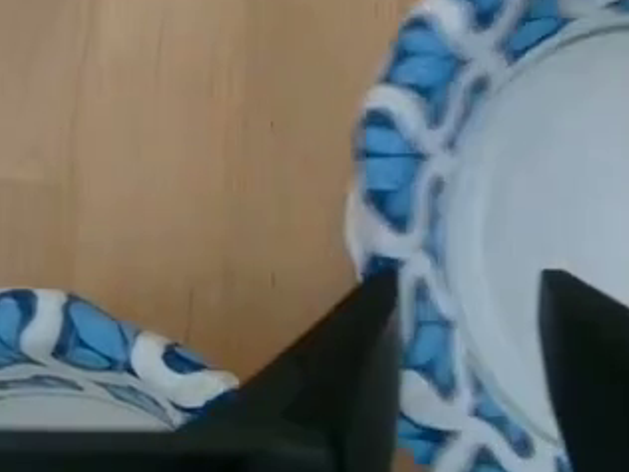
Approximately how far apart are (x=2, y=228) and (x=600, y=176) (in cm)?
16.6

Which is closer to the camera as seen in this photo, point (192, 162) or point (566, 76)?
point (566, 76)

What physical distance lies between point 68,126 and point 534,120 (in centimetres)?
13.3

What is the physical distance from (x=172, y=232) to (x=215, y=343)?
1.35 inches

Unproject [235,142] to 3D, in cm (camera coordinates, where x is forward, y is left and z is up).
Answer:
(19.2, 2.2, 2.8)

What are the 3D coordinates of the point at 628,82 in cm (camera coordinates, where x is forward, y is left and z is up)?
(15.4, -8.0, 3.9)

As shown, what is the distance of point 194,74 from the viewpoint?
19.5cm

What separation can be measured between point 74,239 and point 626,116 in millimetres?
155

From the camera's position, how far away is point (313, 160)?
19.0 centimetres

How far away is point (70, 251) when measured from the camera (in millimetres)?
193

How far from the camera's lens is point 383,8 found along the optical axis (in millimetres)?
189

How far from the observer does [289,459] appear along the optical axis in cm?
5.0

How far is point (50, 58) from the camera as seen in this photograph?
199 millimetres

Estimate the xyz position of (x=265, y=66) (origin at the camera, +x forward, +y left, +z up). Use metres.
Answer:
(0.193, 0.014, 0.051)

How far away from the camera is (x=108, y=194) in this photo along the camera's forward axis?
0.637ft

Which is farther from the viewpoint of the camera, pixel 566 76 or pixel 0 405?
pixel 0 405

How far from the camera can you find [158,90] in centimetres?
19.5

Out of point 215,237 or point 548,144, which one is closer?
point 548,144

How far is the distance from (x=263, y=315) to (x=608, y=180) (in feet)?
0.333

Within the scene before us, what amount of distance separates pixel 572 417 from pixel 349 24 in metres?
0.139

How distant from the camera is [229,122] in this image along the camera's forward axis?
193mm
